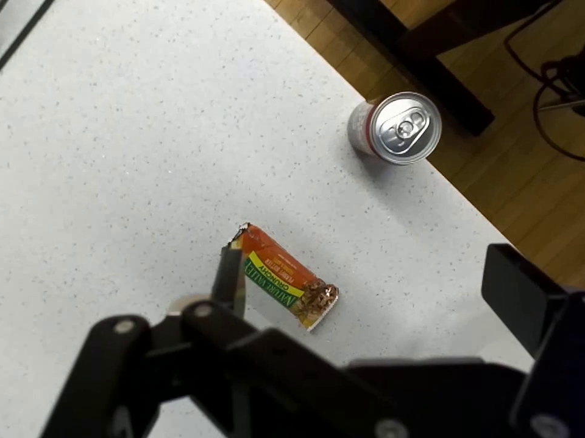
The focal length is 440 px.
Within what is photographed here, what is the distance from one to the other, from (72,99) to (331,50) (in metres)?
0.970

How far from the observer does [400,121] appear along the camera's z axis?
336mm

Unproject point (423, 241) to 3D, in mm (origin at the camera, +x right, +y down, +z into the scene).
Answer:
(135, 23, 463)

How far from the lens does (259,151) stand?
44.0 centimetres

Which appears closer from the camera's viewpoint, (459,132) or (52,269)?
(52,269)

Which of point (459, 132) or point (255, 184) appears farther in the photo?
point (459, 132)

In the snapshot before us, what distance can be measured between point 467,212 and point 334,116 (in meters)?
0.168

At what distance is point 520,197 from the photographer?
1365mm

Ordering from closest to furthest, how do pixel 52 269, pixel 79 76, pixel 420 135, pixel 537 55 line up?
1. pixel 420 135
2. pixel 79 76
3. pixel 52 269
4. pixel 537 55

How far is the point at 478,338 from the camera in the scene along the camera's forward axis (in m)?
0.487

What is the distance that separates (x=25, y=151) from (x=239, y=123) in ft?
0.700

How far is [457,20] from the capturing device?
2.702ft

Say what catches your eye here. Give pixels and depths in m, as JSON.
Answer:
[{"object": "packet", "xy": [280, 274], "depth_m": 0.437}]

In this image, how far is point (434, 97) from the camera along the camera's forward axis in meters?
1.264

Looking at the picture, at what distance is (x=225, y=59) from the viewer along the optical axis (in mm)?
422

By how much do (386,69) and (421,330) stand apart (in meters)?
0.971

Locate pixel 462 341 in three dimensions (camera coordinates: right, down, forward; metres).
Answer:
(0.184, 0.133, 0.487)

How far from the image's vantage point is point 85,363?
0.093 metres
